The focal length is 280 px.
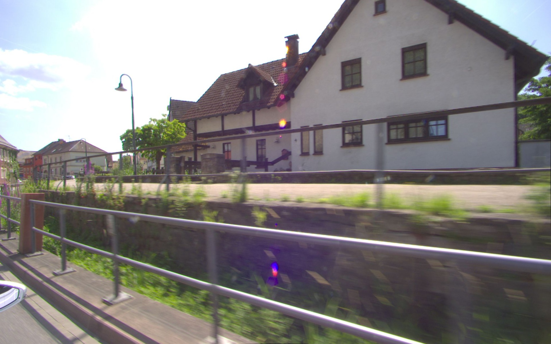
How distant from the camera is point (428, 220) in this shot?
265 centimetres

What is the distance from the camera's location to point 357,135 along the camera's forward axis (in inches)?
517

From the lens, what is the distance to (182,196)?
4676 millimetres

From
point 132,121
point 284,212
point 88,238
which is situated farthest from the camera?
point 132,121

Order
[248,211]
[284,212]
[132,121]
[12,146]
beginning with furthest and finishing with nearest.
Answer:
[12,146], [132,121], [248,211], [284,212]

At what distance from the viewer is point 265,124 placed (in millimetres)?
16018

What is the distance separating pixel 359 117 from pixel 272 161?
6083 millimetres

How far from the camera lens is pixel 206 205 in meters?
4.37

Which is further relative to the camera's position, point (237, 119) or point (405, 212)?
point (237, 119)

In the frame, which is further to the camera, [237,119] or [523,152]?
[237,119]

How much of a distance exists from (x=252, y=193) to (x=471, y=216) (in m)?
3.53

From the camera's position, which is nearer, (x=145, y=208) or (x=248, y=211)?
(x=248, y=211)

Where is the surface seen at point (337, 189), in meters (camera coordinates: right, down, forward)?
(1.31, 0.26, 5.94)

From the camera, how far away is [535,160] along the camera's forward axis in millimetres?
9757

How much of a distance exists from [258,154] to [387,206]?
1503 cm

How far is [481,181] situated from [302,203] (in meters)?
5.36

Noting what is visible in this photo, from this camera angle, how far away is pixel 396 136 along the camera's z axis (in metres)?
12.2

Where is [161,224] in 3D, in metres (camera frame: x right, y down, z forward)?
(-2.06, 0.83, 5.08)

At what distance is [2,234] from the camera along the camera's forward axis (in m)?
7.43

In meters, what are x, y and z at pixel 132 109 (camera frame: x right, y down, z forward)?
(-6.76, -3.06, 13.30)

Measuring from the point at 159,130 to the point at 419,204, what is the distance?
85.6ft

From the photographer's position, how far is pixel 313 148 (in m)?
14.1

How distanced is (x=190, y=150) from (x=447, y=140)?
17016mm
